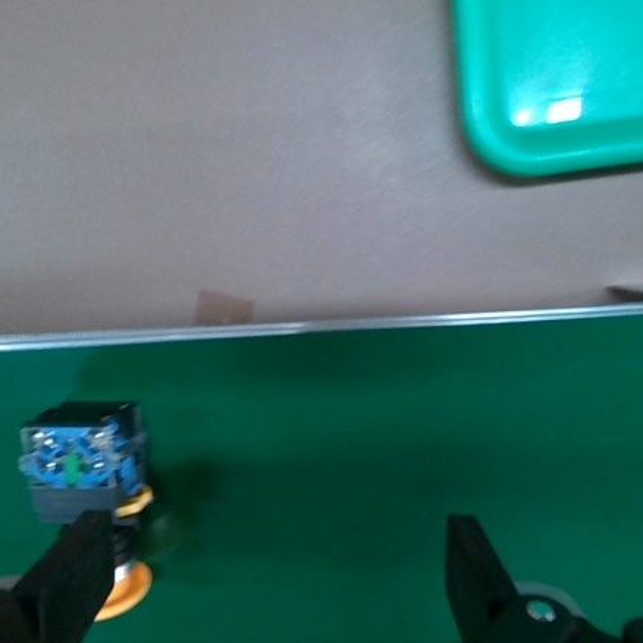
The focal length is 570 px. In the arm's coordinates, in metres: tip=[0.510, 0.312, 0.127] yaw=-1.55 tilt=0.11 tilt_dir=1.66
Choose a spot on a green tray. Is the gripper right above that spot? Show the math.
Green tray: at (593, 66)
Going straight down, the gripper lands at: (310, 456)
Error right in the image ≈ 0.122 m
Error up in the image ≈ 0.161 m
Image right, in the arm's axes = (cos(yaw), sin(yaw)) = (cos(-1.55), sin(-1.55)) = (0.021, -1.000)
Image up, in the arm's axes = (-sin(yaw), cos(yaw)) = (1.000, 0.021)
Move = error right × image right + error up × image up = 0.122 × (0.021, -1.000) + 0.161 × (1.000, 0.021) = (0.164, -0.119) m
Target = tip + move = (0.510, 0.312) + (0.164, -0.119) = (0.674, 0.193) m
Distance to move = √(0.164² + (-0.119)²) = 0.203 m
Lined up (within 0.02 m)? 0.203 ≥ 0.02, so no
